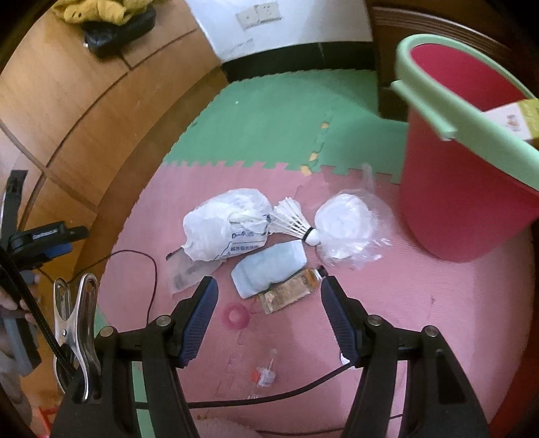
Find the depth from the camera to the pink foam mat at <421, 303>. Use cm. 23.1 cm.
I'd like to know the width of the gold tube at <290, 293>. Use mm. 37 mm.
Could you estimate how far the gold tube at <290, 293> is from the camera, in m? 0.308 m.
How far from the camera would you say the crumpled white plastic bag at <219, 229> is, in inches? 13.5 in.
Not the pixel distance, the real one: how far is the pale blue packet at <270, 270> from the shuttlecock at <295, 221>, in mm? 86 mm.
